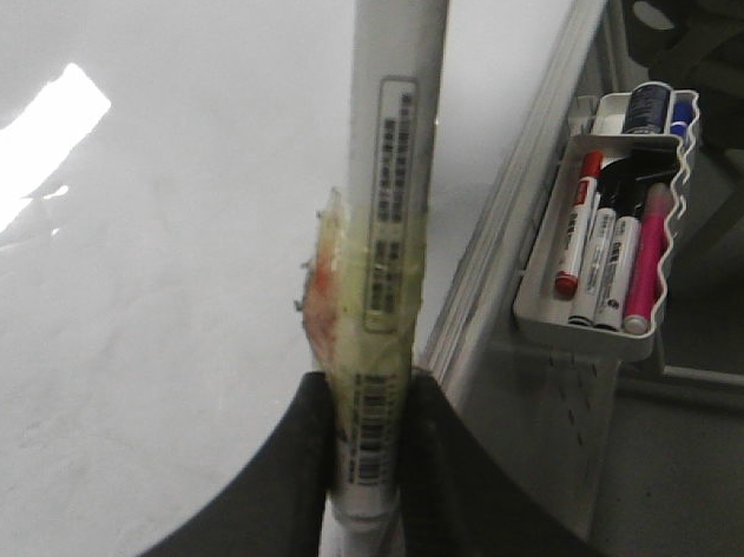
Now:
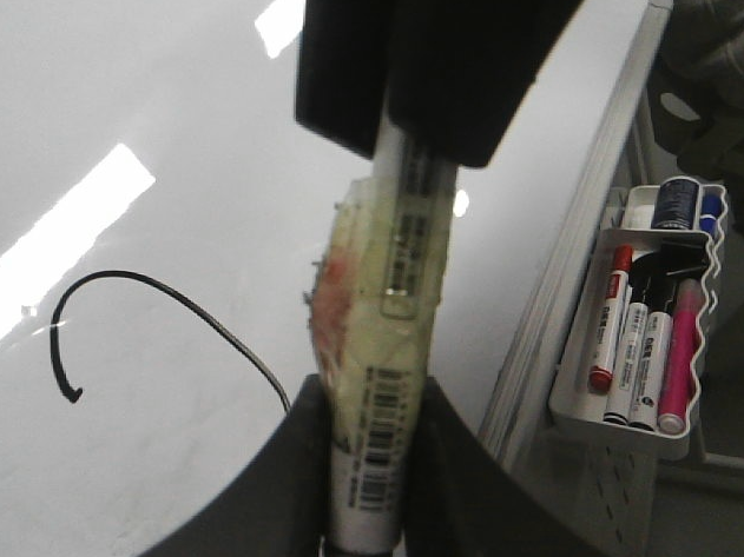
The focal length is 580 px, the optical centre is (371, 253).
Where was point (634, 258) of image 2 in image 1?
[604, 165]
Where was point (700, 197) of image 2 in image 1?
[672, 103]
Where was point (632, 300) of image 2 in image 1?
[600, 206]
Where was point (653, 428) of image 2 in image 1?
[618, 329]
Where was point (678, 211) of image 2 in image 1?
[649, 117]
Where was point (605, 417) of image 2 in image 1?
[570, 320]
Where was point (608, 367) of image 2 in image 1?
[574, 272]
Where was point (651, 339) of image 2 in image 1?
[618, 244]
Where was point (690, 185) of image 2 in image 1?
[661, 91]
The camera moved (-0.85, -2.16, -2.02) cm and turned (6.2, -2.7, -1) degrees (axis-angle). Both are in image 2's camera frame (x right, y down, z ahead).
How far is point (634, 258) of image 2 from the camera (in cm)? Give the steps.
Same point in image 1: (604, 165)
Lens distortion: small
With the camera's turn undone = (604, 165) rotated by (-6.2, 2.7, 1) degrees = (635, 232)
Disparity in y = 232 − 258 = -26 px
Pixels from centre = 232 − 253 = -21 px
Depth = (focal length × move down − pixels from centre × move ahead) / disparity = (580 × (-2.16) − (-21) × (-2.02)) / (-26) = (-1252.8 − 42.42) / (-26) = -1295.22 / (-26) = 49.8 cm
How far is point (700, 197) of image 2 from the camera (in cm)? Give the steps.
Same point in image 1: (672, 103)
Lens distortion: small
With the camera's turn undone = (672, 103) rotated by (-6.2, 2.7, 1) degrees = (703, 171)
Disparity in y = 171 − 197 = -26 px
Pixels from centre = 171 − 253 = -82 px
Depth = (focal length × move down − pixels from centre × move ahead) / disparity = (580 × (-2.16) − (-82) × (-2.02)) / (-26) = (-1252.8 − 165.64) / (-26) = -1418.44 / (-26) = 54.6 cm
